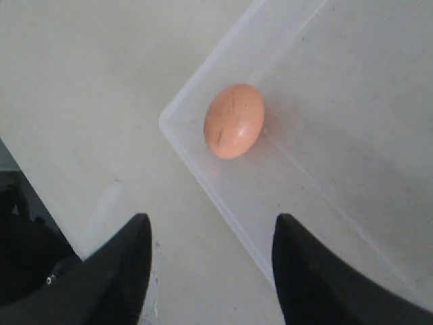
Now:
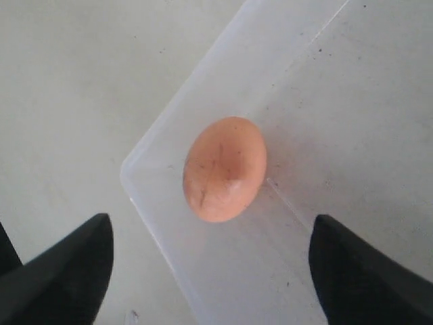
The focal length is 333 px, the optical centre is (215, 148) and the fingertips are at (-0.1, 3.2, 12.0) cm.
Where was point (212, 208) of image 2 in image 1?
[225, 147]
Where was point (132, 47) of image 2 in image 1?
[156, 38]
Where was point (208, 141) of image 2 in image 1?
[224, 98]
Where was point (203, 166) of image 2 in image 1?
[220, 115]
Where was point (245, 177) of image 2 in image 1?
[249, 123]
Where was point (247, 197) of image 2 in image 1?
[250, 138]
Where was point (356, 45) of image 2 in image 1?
[328, 35]
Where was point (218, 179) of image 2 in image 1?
[230, 124]
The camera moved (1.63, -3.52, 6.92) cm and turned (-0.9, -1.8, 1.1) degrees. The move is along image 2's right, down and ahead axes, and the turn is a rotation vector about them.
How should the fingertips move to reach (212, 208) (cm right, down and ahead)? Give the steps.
Same point in image 1: (225, 147)
Lens distortion: small
Corrected for the turn = (225, 147) rotated by (0.9, 1.8, -1.1) degrees = (235, 141)
Disparity in y = 141 - 208 = -67 px
Pixels from centre = 141 - 148 = -7 px
Depth = (focal length * move down - pixels from centre * move ahead) / disparity = (333 * (-3.52) - (-7) * 6.92) / (-67) = (-1172.16 - (-48.44)) / (-67) = -1123.72 / (-67) = 16.8 cm
Right of the camera = (x - centre x) * depth / focal length = (212 - 215) * 16.8 / 333 = -0.2 cm
Down from the camera = (y - centre y) * depth / focal length = (208 - 148) * 16.8 / 333 = 3.0 cm
From the fingertips = (right, down, depth) - fingertips = (-0.2, 3.0, 16.8) - (-0.1, 3.2, 12.0) = (-0.1, -0.2, 4.8) cm
If I closed now, would that point be between the fingertips? no
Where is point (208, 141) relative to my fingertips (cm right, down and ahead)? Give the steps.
Same point in image 1: (224, 98)
Lens distortion: small
Corrected for the turn = (224, 98) rotated by (0.9, 1.8, -1.1) degrees = (234, 92)
Disparity in y = 92 - 141 = -49 px
Pixels from centre = 92 - 148 = -56 px
Depth = (focal length * move down - pixels from centre * move ahead) / disparity = (333 * (-3.52) - (-56) * 6.92) / (-49) = (-1172.16 - (-387.52)) / (-49) = -784.64 / (-49) = 16.0 cm
Right of the camera = (x - centre x) * depth / focal length = (208 - 215) * 16.0 / 333 = -0.3 cm
Down from the camera = (y - centre y) * depth / focal length = (141 - 148) * 16.0 / 333 = -0.3 cm
From the fingertips = (right, down, depth) - fingertips = (-0.3, -0.3, 16.0) - (-0.1, 3.2, 12.0) = (-0.2, -3.5, 4.0) cm
If I closed now, would that point be between the fingertips? no
